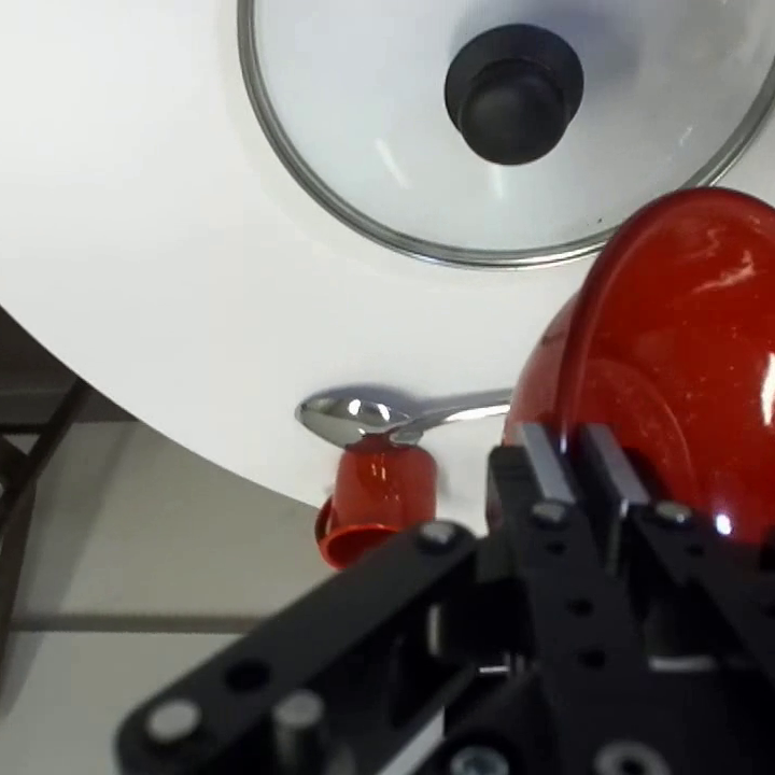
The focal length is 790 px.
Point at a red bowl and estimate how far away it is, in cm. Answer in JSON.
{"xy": [709, 351], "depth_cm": 24.4}
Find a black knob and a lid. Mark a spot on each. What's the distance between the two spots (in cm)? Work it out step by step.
Black knob: pixel (513, 82), depth ≈ 31.7 cm
Lid: pixel (480, 125), depth ≈ 33.1 cm
Offset across the image ≈ 1.8 cm
Depth offset = 33.1 - 31.7 = 1.4 cm
Straight-line distance = √(offset across the image² + depth offset²) = √(1.8² + 1.4²) = 2.3 cm
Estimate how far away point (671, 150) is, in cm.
40.1
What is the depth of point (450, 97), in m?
0.331
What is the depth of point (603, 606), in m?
0.099
